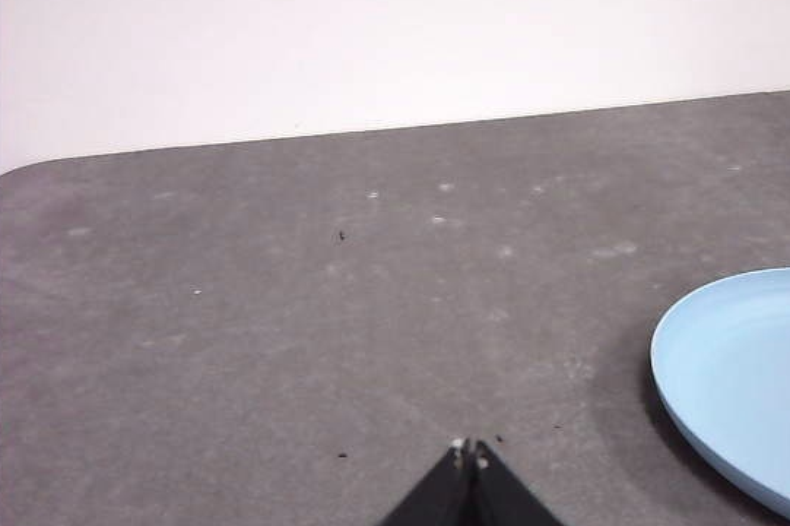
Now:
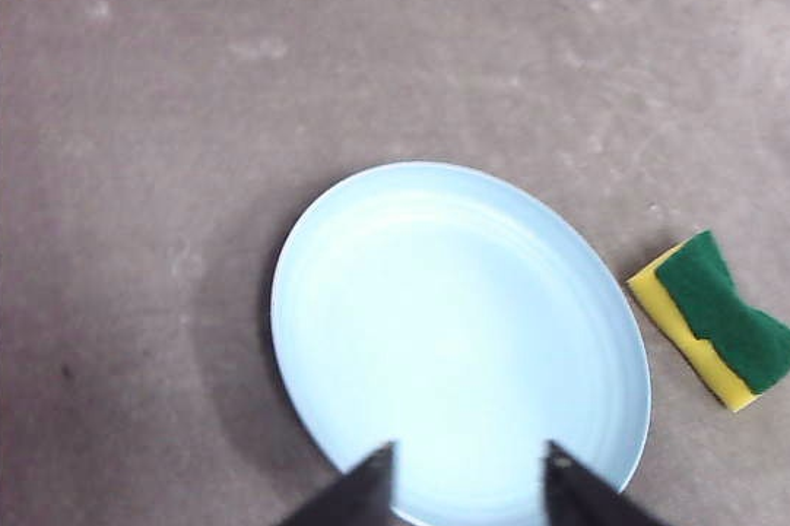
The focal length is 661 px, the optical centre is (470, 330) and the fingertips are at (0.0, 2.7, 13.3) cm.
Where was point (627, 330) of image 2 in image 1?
out of view
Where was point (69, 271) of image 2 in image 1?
[497, 381]
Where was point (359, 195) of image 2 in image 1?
[719, 300]
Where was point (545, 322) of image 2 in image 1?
out of view
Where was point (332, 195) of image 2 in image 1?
[693, 298]
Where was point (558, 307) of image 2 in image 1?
out of view
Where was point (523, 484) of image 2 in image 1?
out of view
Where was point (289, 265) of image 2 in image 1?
[663, 349]
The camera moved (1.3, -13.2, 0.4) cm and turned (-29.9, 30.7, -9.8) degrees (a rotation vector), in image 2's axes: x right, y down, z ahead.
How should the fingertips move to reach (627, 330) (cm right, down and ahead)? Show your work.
Match in image 1: out of view, so can't triangulate
Estimated depth ≈ 36.8 cm
Right of the camera = (x − centre x) × depth / focal length = (627 − 470) × 36.8 / 661 = 8.7 cm
Down from the camera = (y − centre y) × depth / focal length = (330 − 330) × 36.8 / 661 = 0.0 cm
From the fingertips = (right, down, depth) − fingertips = (8.7, 0.0, 36.8) − (0.0, 2.7, 13.3) = (8.7, -2.7, 23.5) cm
Between the fingers? no
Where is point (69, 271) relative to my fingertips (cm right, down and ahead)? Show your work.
Match in image 1: (497, 381)
Lens distortion: small
With the camera's turn undone = (497, 381) rotated by (29.9, -30.7, 9.8) degrees = (110, -46)
Disparity in y = -46 − 271 = -317 px
Pixels from centre = -46 − 330 = -376 px
Depth = (focal length × move down − pixels from centre × move ahead) / disparity = (661 × (-13.2) − (-376) × 0.4) / (-317) = (-8725.2 − (-150.4)) / (-317) = -8574.8 / (-317) = 27.0 cm
Right of the camera = (x − centre x) × depth / focal length = (69 − 470) × 27.0 / 661 = -16.4 cm
Down from the camera = (y − centre y) × depth / focal length = (271 − 330) × 27.0 / 661 = -2.4 cm
From the fingertips = (right, down, depth) − fingertips = (-16.4, -2.4, 27.0) − (0.0, 2.7, 13.3) = (-16.4, -5.1, 13.7) cm
Between the fingers? no
